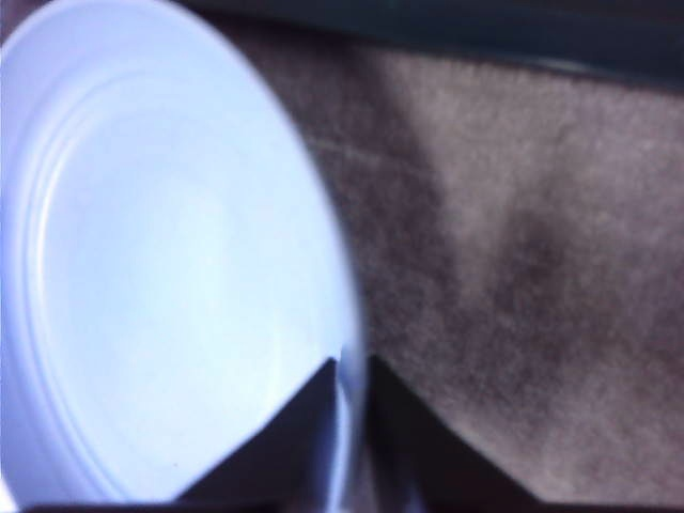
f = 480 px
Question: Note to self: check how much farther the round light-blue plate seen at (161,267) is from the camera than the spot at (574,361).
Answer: 5.8 cm

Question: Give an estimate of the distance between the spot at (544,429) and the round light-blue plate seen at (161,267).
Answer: 12.5 cm

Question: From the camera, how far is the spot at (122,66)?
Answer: 15.3 cm

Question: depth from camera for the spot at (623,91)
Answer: 9.5 cm

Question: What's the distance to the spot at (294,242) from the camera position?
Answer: 13.4 cm

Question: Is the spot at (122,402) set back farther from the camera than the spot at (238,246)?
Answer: Yes

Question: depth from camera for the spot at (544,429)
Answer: 10.9 cm

